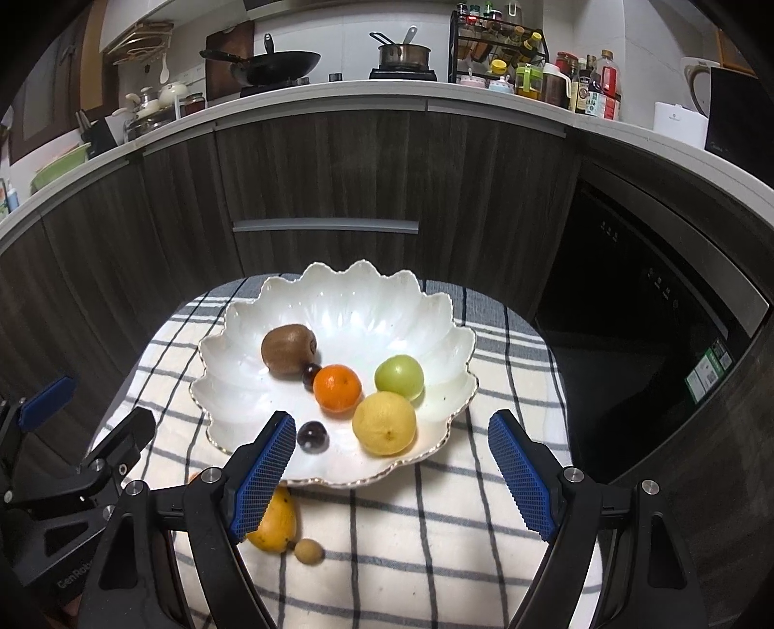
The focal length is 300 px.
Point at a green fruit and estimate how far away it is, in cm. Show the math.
Position in the image: (401, 376)
Endpoints: (377, 367), (423, 383)
Apparent span = √((423 − 377)² + (383 − 367)²) = 49 px
Real span ≈ 4.5 cm
Distance from the camera = focal length × real span / apparent span = 300 × 4.5 / 49 = 27.6 cm
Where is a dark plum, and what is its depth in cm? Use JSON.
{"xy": [313, 435], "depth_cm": 24.8}
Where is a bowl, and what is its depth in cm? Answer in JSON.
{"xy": [364, 317], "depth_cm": 37.5}
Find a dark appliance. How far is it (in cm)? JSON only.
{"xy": [646, 315], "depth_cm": 36.2}
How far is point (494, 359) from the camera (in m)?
0.355
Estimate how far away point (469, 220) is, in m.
0.742
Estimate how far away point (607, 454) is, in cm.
43.5
